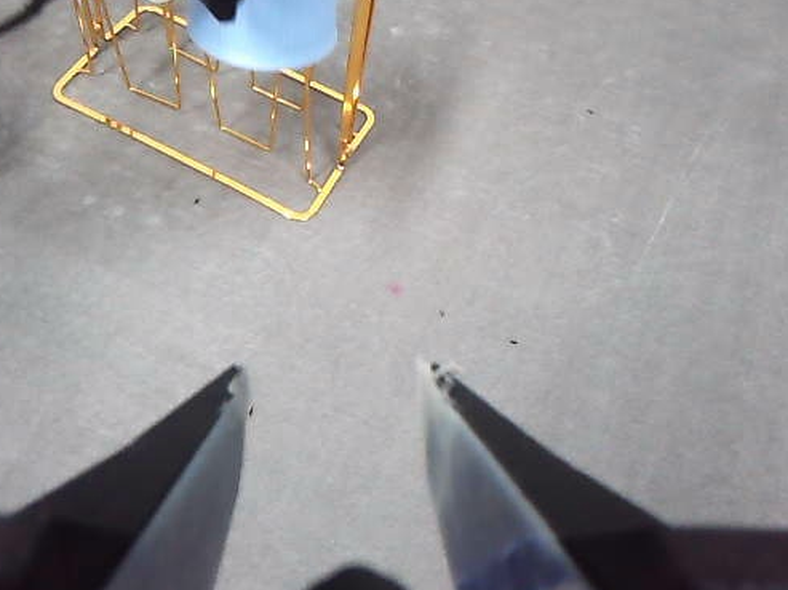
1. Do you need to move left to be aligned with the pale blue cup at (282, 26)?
yes
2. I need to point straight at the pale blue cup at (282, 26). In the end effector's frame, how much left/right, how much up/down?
left: 0.034 metres, then up: 0.042 metres
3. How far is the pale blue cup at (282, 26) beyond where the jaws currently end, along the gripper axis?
0.284 metres
